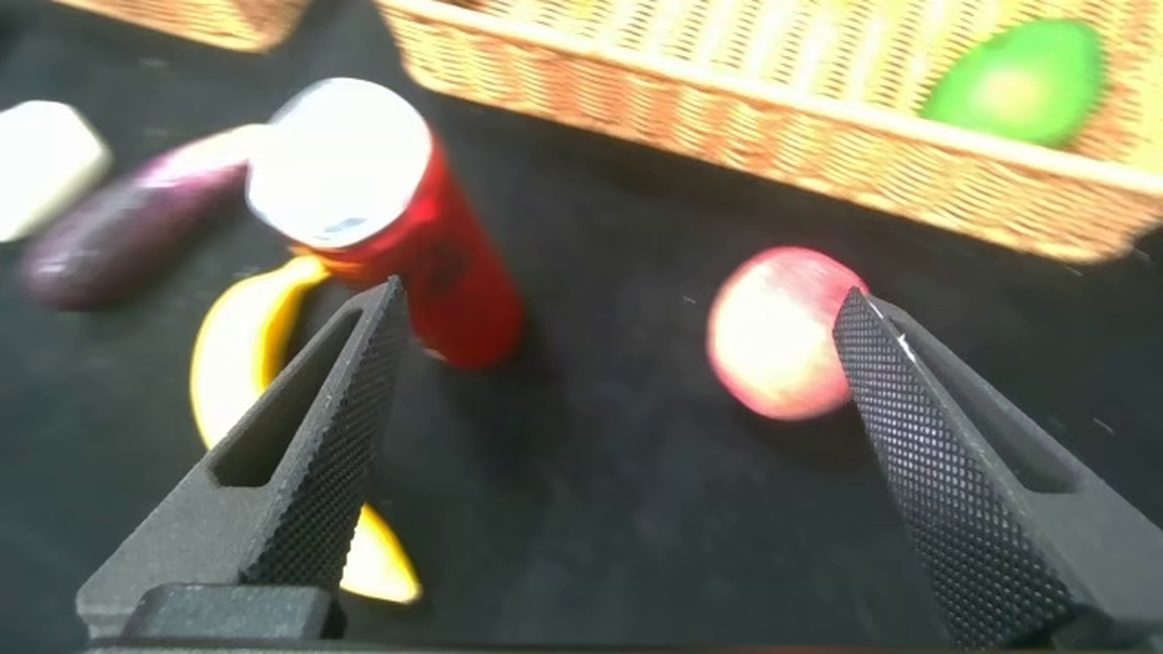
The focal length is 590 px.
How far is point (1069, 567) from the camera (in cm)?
6.7
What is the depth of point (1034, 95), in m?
0.24
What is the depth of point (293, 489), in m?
0.08
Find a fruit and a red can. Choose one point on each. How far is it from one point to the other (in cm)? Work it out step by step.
Fruit: at (782, 297), depth ≈ 23.0 cm
Red can: at (353, 189), depth ≈ 16.8 cm
Difference across the image ≈ 14.6 cm
Depth difference = 23.0 − 16.8 = 6.2 cm
Total distance = √(difference across the image² + depth difference²) = √(14.6² + 6.2²) = 15.9 cm
